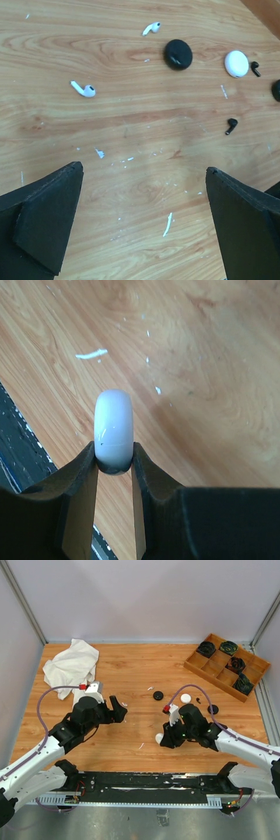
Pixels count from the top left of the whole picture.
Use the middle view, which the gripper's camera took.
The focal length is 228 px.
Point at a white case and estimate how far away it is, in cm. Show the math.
Pixel: (113, 423)
Endpoints: (113, 389), (113, 474)
Size in pixels = 474 - 389 = 85 px
Actual size ≈ 4.5 cm
Distance from the camera = focal length * actual size / size in pixels = 228 * 4.5 / 85 = 12.1 cm
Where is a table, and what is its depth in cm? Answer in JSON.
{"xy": [221, 367], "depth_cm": 16.3}
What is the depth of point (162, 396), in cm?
18.4
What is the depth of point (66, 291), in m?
0.21
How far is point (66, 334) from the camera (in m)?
0.22
